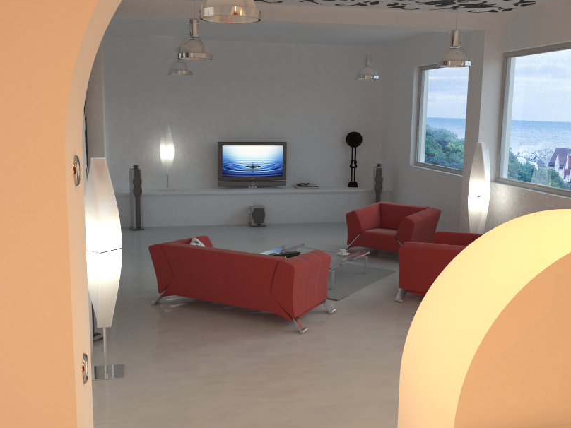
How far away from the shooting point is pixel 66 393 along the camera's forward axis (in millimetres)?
1953

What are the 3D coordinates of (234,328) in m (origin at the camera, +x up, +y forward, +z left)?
(-1.15, 6.28, 0.51)

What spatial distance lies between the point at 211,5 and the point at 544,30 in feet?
17.9

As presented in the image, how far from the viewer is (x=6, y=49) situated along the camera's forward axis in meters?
1.76

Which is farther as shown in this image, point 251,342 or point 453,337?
point 251,342

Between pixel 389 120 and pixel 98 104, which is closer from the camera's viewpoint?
pixel 98 104

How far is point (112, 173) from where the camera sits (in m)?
12.0

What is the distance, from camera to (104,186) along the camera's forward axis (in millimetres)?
4890

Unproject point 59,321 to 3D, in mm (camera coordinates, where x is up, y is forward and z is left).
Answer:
(-330, 1913, 694)

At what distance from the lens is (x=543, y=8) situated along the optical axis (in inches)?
303

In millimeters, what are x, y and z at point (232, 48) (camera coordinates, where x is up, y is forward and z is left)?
(3210, 12142, 1034)

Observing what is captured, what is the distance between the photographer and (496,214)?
882 cm

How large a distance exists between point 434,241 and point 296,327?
8.25 feet

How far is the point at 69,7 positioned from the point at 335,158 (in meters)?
11.3

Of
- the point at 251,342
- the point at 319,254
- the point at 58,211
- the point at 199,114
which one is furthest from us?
the point at 199,114

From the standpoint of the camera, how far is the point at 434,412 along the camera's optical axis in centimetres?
243

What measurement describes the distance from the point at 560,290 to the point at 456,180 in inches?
311

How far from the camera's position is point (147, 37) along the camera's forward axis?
11.7m

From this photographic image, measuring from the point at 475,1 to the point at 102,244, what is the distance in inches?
212

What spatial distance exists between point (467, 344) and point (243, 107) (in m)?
10.5

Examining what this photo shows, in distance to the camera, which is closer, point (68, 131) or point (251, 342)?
point (68, 131)

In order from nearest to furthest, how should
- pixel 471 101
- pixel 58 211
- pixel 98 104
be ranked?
pixel 58 211, pixel 98 104, pixel 471 101

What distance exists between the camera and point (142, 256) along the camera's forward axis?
938 centimetres
